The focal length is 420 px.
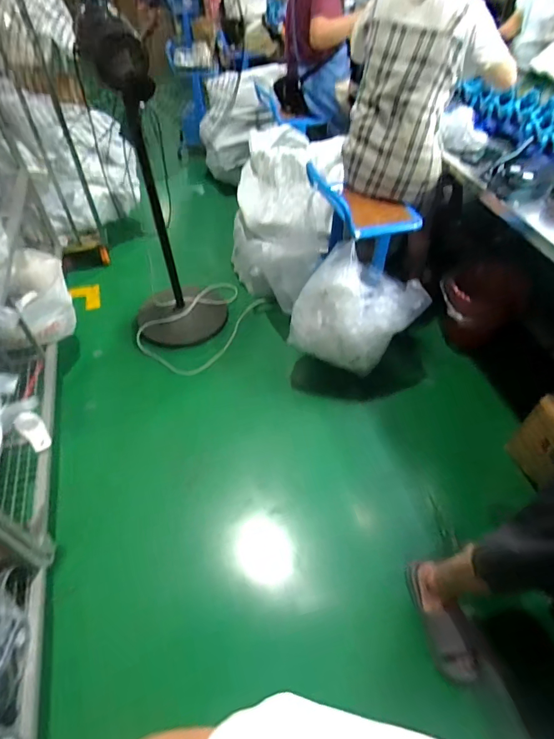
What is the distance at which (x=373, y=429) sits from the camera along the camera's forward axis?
61.87 inches

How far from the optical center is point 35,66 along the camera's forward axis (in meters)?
1.672

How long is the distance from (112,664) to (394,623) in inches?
31.75

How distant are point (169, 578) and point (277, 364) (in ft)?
2.934

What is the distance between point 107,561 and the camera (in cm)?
126.5

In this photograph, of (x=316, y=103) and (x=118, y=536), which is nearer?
(x=118, y=536)

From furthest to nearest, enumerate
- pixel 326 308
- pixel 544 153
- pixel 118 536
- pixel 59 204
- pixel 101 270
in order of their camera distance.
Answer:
pixel 101 270 > pixel 59 204 > pixel 544 153 > pixel 326 308 > pixel 118 536

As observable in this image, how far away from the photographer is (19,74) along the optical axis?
1.680 metres

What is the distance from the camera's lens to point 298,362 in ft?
5.756

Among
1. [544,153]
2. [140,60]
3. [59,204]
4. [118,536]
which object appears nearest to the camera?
[140,60]

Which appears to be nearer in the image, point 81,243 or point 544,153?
point 544,153

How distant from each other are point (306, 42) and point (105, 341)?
1.838 meters

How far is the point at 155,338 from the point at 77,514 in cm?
81.4

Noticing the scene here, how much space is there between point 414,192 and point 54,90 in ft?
5.076

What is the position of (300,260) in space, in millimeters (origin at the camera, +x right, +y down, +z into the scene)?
(102, -469, 1801)

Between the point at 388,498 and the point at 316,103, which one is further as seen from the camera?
the point at 316,103

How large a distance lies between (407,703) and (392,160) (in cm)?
170.8

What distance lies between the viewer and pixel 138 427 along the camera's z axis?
161.6 cm

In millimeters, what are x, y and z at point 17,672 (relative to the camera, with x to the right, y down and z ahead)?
(-549, 641, 882)

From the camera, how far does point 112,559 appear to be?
4.182 ft

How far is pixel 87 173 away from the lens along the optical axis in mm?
2160

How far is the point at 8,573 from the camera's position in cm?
98.4

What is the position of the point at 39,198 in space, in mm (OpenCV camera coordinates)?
(-1110, -799, 1951)
